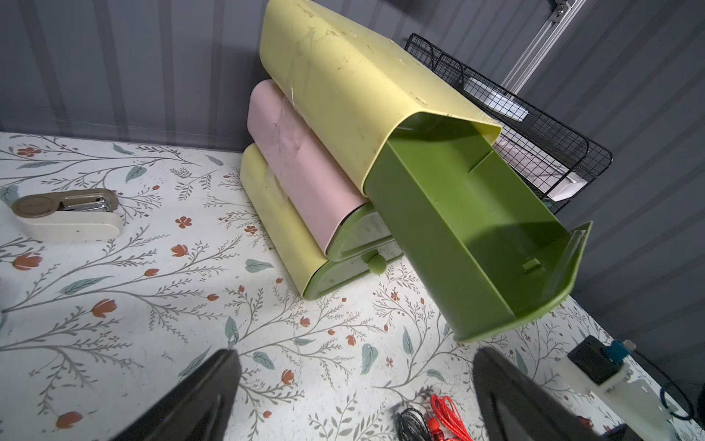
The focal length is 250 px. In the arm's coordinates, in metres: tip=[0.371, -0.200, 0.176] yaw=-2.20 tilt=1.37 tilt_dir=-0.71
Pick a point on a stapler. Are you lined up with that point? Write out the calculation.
Stapler: pixel (69, 213)
Going straight down, the gripper lands: below the image
Offset right in the image ≈ -0.227 m
Offset up in the image ≈ 0.135 m
Image right, in the arm's axes = (cos(yaw), sin(yaw)) = (cos(-2.20), sin(-2.20)) = (-0.589, -0.808)
Image up, in the arm's axes = (-sin(yaw), cos(yaw)) = (0.808, -0.589)
Move = offset right × image right + offset up × image up = -0.227 × (-0.589, -0.808) + 0.135 × (0.808, -0.589) = (0.243, 0.104) m
Goal = tip + move = (0.371, -0.200) + (0.243, 0.104) = (0.614, -0.096) m
Length of the move = √(0.243² + 0.104²) = 0.264 m
Lined up (within 0.02 m)? 0.264 ≥ 0.02, so no
